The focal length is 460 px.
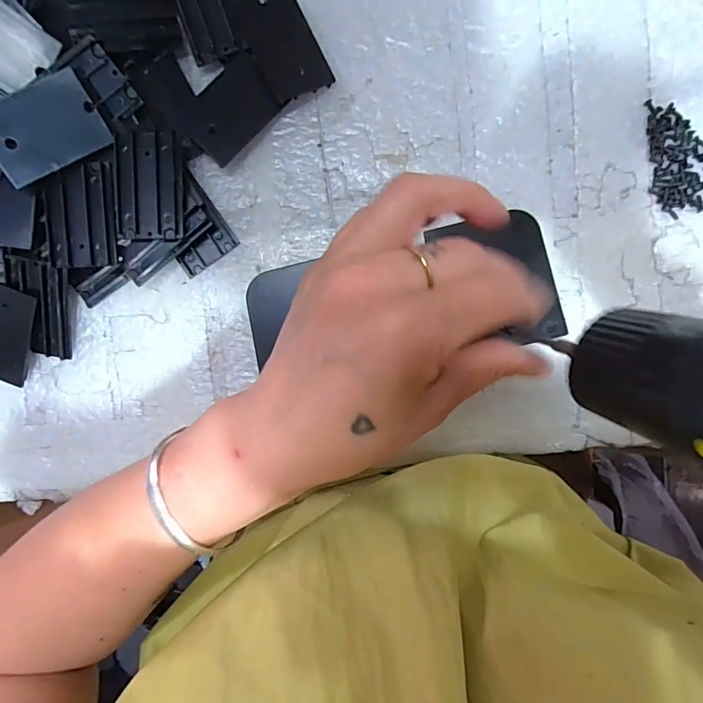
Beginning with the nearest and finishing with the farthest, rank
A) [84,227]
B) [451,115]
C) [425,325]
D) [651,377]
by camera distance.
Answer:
[651,377] → [425,325] → [84,227] → [451,115]

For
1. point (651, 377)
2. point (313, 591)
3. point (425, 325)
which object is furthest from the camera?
point (313, 591)

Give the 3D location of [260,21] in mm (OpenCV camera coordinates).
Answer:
(-49, -177, 250)

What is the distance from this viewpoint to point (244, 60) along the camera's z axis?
0.829 ft

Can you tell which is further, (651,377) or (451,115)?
(451,115)

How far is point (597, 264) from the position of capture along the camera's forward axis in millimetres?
268

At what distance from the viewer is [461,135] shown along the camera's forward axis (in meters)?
0.265

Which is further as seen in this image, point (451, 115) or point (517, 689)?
point (451, 115)

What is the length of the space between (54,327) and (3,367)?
0.131 ft

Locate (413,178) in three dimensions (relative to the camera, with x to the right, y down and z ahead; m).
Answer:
(0.021, -0.059, 0.159)

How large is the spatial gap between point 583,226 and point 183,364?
243 mm

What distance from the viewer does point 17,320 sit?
0.249 meters

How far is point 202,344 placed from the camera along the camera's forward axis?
0.869 ft

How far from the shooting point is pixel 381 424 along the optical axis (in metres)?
0.153

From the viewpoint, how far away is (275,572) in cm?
17.7

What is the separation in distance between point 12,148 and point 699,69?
1.193 feet

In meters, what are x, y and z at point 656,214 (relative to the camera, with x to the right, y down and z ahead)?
(0.172, -0.077, 0.268)

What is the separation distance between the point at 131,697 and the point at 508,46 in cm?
35.2

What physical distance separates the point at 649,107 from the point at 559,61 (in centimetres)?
5.6

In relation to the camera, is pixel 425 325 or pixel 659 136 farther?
pixel 659 136

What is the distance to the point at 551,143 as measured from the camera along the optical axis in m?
0.266

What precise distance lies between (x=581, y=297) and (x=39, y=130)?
30.2 centimetres

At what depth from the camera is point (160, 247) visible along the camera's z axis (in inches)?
9.80
